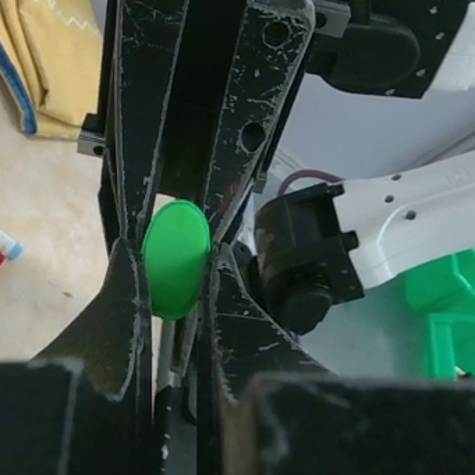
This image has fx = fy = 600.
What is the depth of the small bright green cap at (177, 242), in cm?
13.6
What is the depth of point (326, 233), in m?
0.421
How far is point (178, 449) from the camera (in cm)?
42.0
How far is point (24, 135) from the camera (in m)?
0.493
